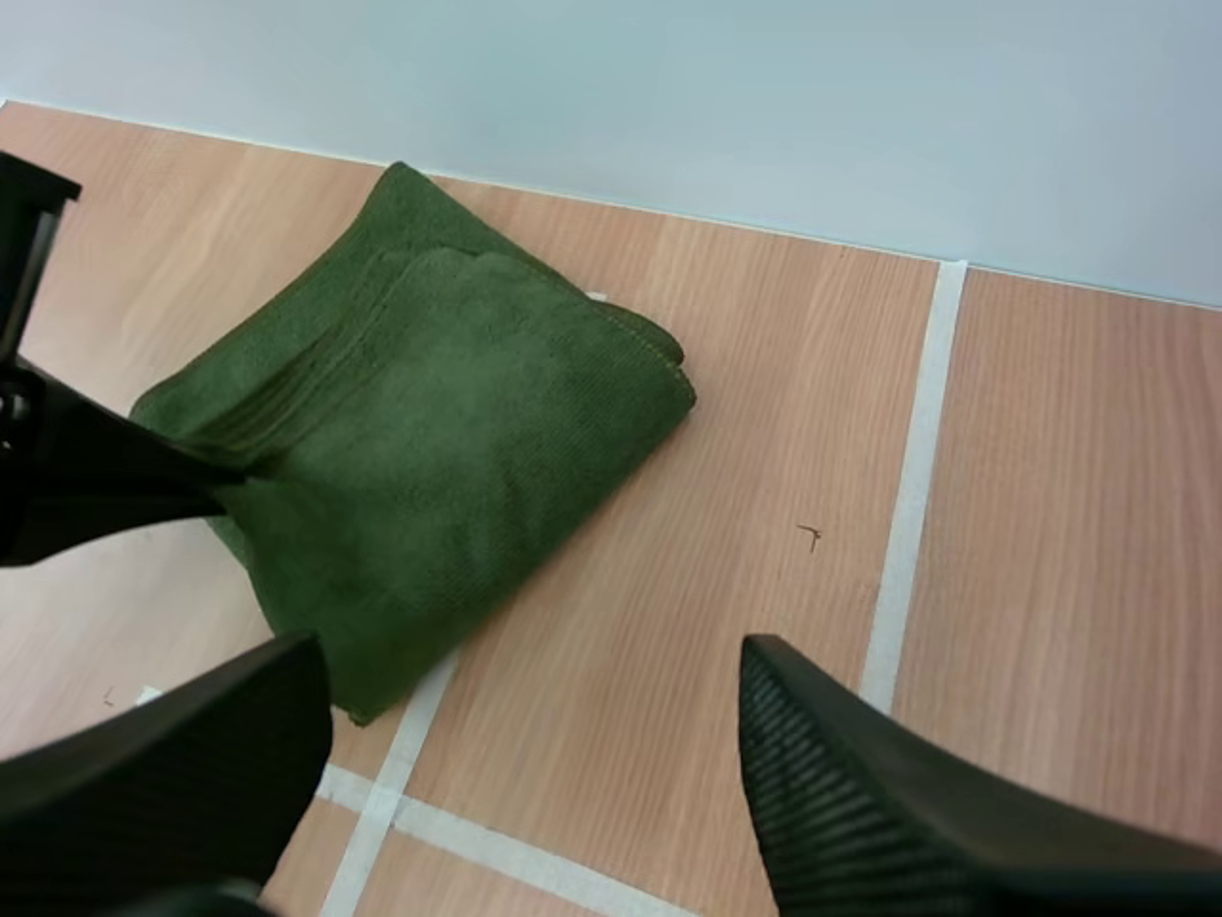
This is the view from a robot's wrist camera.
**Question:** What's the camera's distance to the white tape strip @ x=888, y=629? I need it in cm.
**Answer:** 28.5 centimeters.

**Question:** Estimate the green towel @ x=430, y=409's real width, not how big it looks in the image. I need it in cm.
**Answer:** 17.8 centimeters.

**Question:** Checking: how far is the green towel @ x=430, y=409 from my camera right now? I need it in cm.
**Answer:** 31.8 centimeters.

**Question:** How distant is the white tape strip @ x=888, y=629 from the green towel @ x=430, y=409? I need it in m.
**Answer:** 0.208 meters.

